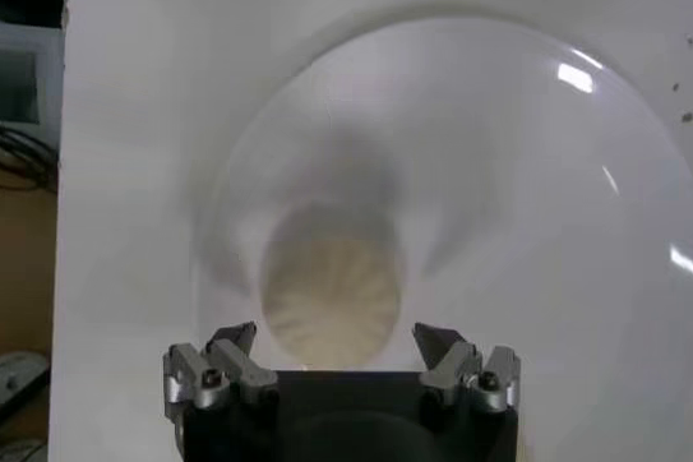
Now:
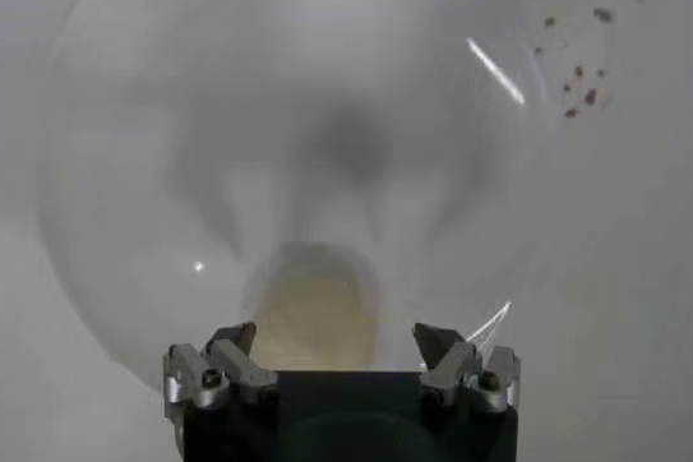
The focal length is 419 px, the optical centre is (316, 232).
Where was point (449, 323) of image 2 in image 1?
[594, 430]
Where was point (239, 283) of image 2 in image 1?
hidden
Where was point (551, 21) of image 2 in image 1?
[688, 116]
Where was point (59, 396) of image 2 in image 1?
out of view
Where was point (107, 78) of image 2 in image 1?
[261, 199]
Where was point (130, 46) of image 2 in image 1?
[283, 168]
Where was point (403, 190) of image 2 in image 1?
[544, 294]
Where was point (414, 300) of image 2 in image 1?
[556, 406]
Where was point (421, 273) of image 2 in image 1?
[564, 378]
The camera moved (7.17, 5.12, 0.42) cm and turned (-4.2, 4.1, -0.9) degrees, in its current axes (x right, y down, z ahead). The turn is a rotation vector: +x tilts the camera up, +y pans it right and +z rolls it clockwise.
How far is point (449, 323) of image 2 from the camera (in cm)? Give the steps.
Match in image 1: (594, 430)
Lens distortion: small
Without the rotation = (594, 430) rotated by (4.2, -4.1, 0.9) degrees = (543, 390)
Shift in x = 543 - 449 = 94 px
Pixels from centre = 543 - 316 = 227 px
Depth = (focal length * move right - pixels from centre * move ahead) / shift = (419 * 7.17 - 227 * 0.42) / 94 = (3004.23 - 95.34) / 94 = 2908.89 / 94 = 30.9 cm
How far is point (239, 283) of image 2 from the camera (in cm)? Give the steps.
Match in image 1: hidden, so can't triangulate
Depth by eye ~ 28.0 cm
